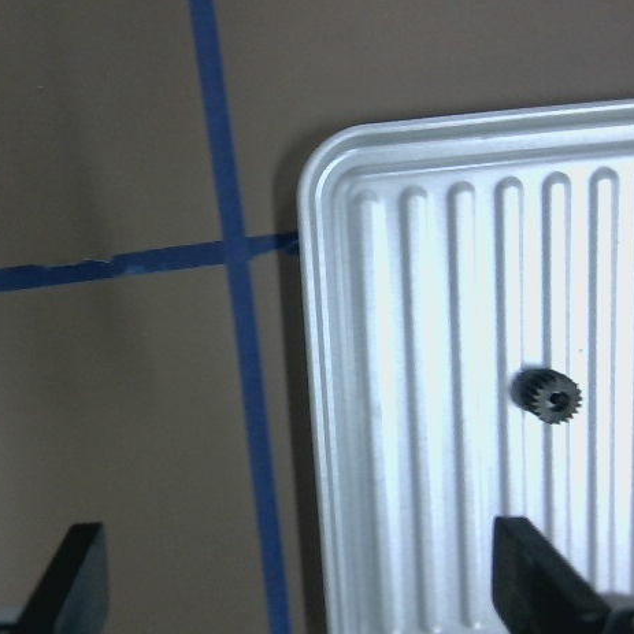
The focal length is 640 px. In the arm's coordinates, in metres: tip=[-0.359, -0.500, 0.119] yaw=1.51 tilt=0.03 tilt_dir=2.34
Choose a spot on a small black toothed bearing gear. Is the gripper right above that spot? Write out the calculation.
Small black toothed bearing gear: pixel (544, 393)
Where the gripper would land: (270, 412)
Offset right in the picture ≈ 0.116 m
Offset up in the picture ≈ 0.008 m
Picture right, in the arm's axes = (cos(yaw), sin(yaw)) = (cos(1.51), sin(1.51)) = (0.061, 0.998)
Picture up, in the arm's axes = (-sin(yaw), cos(yaw)) = (-0.998, 0.061)
Move = offset right · picture right + offset up · picture up = 0.116 · (0.061, 0.998) + 0.008 · (-0.998, 0.061) = (-0.001, 0.116) m
Target = tip + move = (-0.359, -0.500) + (-0.001, 0.116) = (-0.360, -0.384) m
Distance to move = √((-0.001)² + 0.116²) = 0.116 m
Lined up (within 0.02 m)? 0.116 ≥ 0.02, so no
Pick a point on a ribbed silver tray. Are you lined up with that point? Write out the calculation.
Ribbed silver tray: pixel (484, 247)
Where the gripper would land: (270, 412)
Offset right in the picture ≈ 0.092 m
Offset up in the picture ≈ 0.070 m
Picture right, in the arm's axes = (cos(yaw), sin(yaw)) = (cos(1.51), sin(1.51)) = (0.061, 0.998)
Picture up, in the arm's axes = (-sin(yaw), cos(yaw)) = (-0.998, 0.061)
Move = offset right · picture right + offset up · picture up = 0.092 · (0.061, 0.998) + 0.070 · (-0.998, 0.061) = (-0.064, 0.096) m
Target = tip + move = (-0.359, -0.500) + (-0.064, 0.096) = (-0.423, -0.404) m
Distance to move = √((-0.064)² + 0.096²) = 0.115 m
Lined up (within 0.02 m)? 0.115 ≥ 0.02, so no
